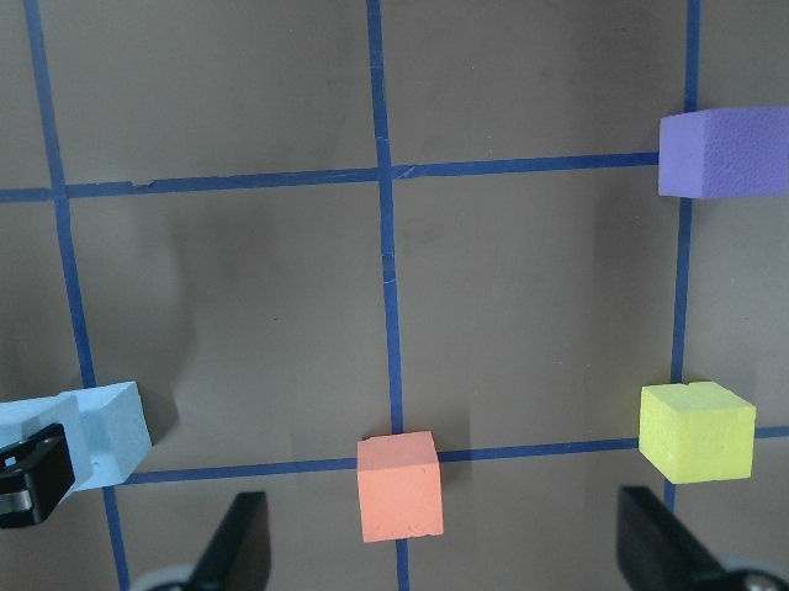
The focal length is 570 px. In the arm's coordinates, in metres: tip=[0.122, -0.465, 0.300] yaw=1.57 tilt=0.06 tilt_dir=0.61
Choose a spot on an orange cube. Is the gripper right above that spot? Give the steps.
Orange cube: at (398, 474)
Where the gripper would land: (400, 314)
Gap right in the image ≈ -0.005 m
Gap up in the image ≈ -0.112 m
Image right, in the arm's axes = (cos(yaw), sin(yaw)) = (cos(1.57), sin(1.57)) = (0.001, 1.000)
Image up, in the arm's axes = (-sin(yaw), cos(yaw)) = (-1.000, 0.001)
Move = gap right × image right + gap up × image up = -0.005 × (0.001, 1.000) + (-0.112) × (-1.000, 0.001) = (0.112, -0.005) m
New position = tip + move = (0.122, -0.465) + (0.112, -0.005) = (0.234, -0.470) m
Length of the move = √(0.112² + (-0.005)²) = 0.112 m
Lined up (within 0.02 m)? 0.112 ≥ 0.02, so no
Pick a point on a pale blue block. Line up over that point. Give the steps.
Pale blue block: at (111, 409)
Where the gripper would land: (400, 314)
Gap right in the image ≈ -0.215 m
Gap up in the image ≈ -0.059 m
Image right, in the arm's axes = (cos(yaw), sin(yaw)) = (cos(1.57), sin(1.57)) = (0.001, 1.000)
Image up, in the arm's axes = (-sin(yaw), cos(yaw)) = (-1.000, 0.001)
Move = gap right × image right + gap up × image up = -0.215 × (0.001, 1.000) + (-0.059) × (-1.000, 0.001) = (0.059, -0.215) m
New position = tip + move = (0.122, -0.465) + (0.059, -0.215) = (0.181, -0.680) m
Length of the move = √(0.059² + (-0.215)²) = 0.223 m
Lined up to begin with (within 0.02 m)? 0.223 ≥ 0.02, so no
